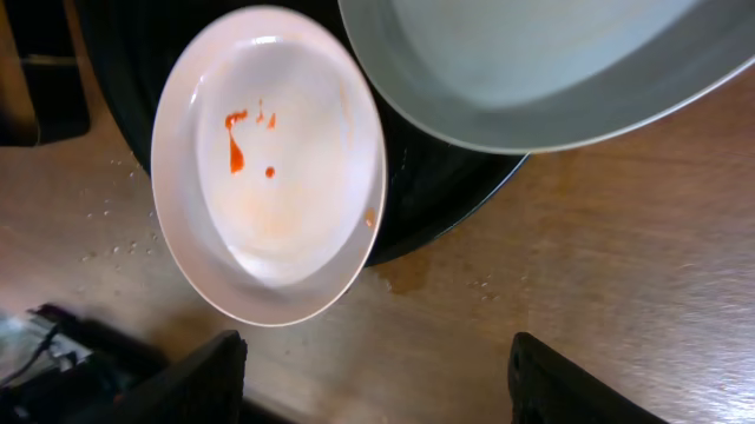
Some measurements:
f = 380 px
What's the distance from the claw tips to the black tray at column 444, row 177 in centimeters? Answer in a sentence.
From the end effector fingertips to the black tray it is 12.6 centimeters.
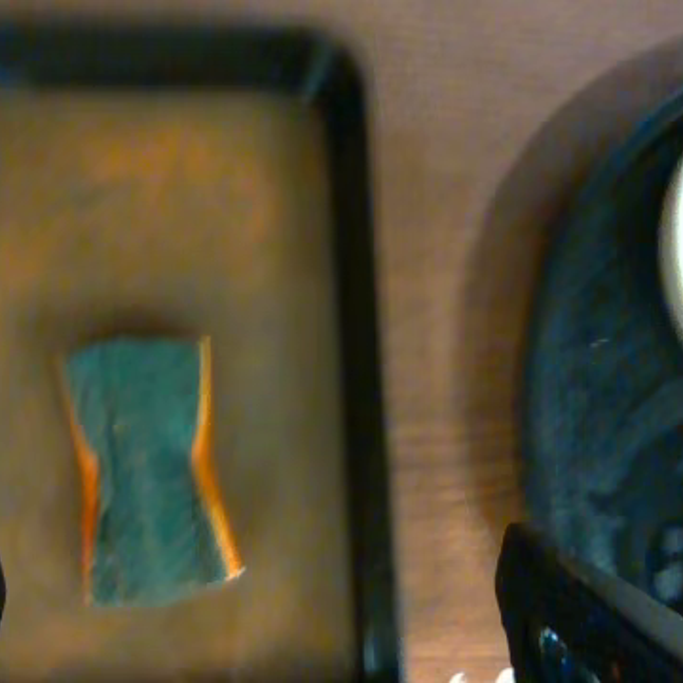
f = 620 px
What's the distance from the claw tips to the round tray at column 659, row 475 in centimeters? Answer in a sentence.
From the end effector fingertips to the round tray it is 24.2 centimeters.
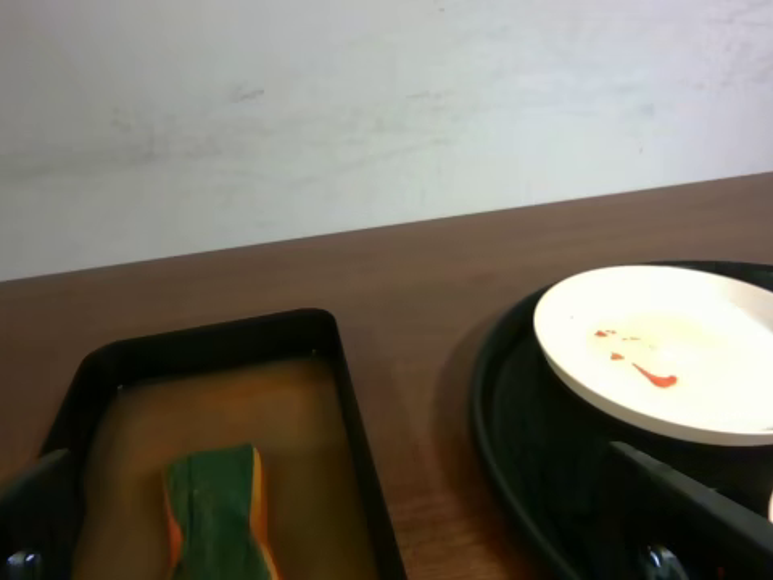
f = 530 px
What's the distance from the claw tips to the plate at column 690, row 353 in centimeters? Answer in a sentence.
From the end effector fingertips to the plate at column 690, row 353 it is 36.2 centimeters.
